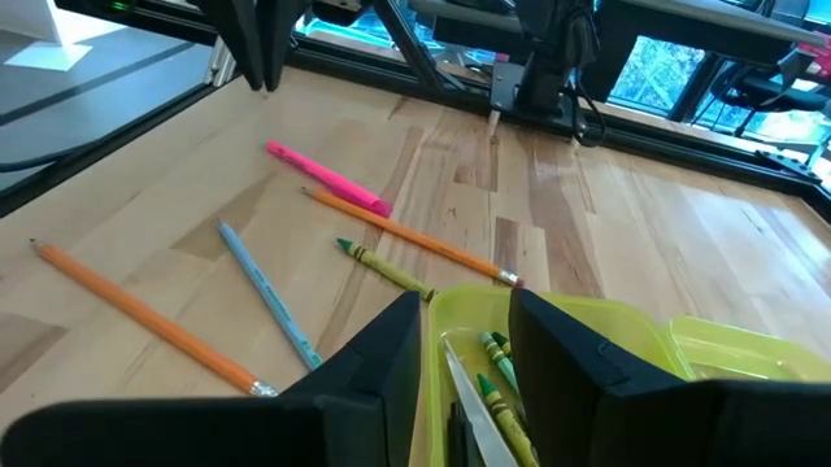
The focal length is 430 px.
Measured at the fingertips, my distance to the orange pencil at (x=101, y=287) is 22 centimetres.
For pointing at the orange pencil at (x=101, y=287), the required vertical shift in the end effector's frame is down.
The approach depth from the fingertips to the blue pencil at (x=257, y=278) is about 14 centimetres.
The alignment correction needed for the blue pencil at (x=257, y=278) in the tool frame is 11 centimetres left and 6 centimetres down.
